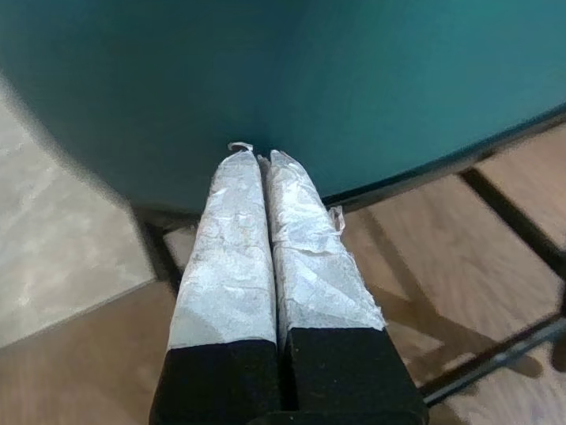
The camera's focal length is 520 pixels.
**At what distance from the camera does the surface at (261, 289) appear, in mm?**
~93 millimeters.

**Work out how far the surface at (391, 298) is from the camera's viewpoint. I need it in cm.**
~77.9 centimeters.

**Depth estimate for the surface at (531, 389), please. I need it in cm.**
~71.7 centimeters.

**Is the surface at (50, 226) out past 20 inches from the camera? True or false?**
True.

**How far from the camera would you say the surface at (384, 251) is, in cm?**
~81.8 centimeters.

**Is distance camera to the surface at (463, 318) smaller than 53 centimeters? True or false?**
False.

